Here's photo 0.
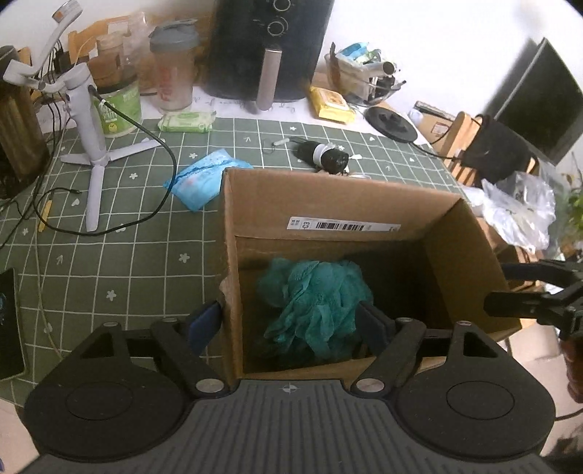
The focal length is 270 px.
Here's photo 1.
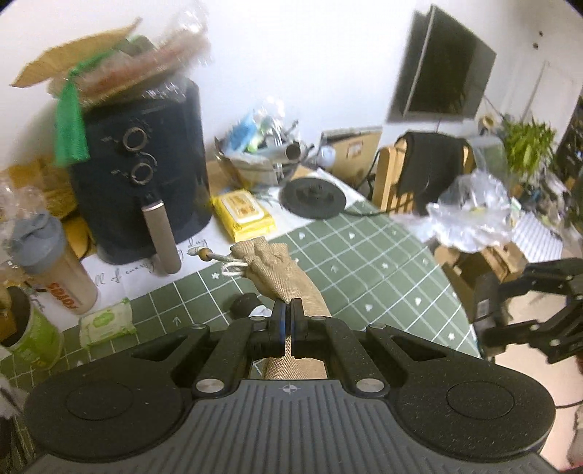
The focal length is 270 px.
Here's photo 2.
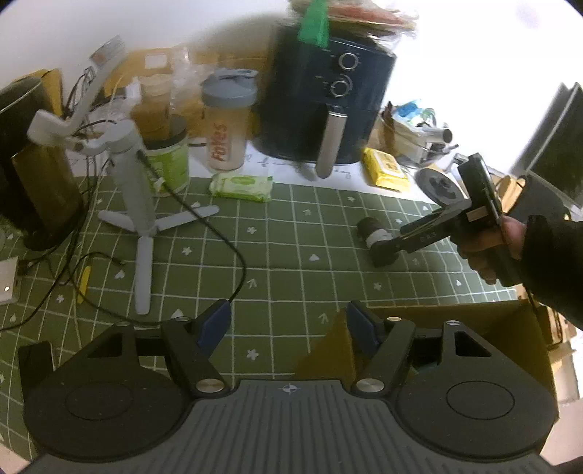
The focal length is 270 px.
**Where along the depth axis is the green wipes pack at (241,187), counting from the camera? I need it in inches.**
17.7 in

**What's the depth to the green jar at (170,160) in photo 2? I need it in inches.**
15.1 in

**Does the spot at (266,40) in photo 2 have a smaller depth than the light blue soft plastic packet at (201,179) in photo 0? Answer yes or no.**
No

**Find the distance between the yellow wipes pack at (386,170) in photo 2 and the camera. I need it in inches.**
21.7 in

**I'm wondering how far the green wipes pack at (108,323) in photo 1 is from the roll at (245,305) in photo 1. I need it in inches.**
9.0 in

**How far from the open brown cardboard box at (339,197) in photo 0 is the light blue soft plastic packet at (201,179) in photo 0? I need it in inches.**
9.0 in

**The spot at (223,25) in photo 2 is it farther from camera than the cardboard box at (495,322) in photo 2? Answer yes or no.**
Yes

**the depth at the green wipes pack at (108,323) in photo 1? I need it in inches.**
13.5 in

